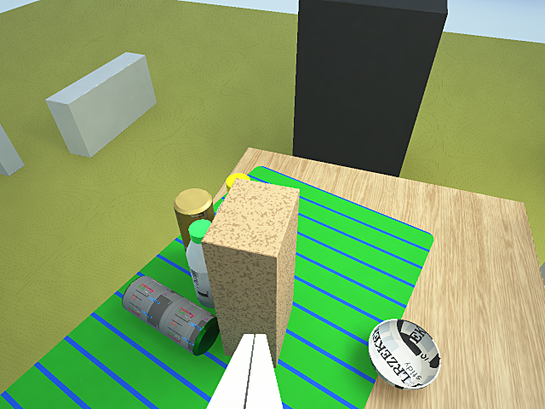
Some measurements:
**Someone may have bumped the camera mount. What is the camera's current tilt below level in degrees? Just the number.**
43

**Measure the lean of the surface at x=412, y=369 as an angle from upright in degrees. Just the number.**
90

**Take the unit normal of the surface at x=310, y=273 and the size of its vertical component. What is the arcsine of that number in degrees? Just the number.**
90

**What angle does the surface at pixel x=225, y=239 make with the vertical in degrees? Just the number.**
90

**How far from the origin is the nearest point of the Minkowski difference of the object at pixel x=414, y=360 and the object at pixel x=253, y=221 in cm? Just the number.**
10.9

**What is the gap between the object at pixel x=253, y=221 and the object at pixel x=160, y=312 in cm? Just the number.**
1.4

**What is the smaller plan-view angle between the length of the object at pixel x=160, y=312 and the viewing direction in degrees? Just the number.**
58

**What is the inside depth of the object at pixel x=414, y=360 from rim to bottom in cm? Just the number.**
2.7

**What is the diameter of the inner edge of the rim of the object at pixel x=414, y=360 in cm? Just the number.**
8.5

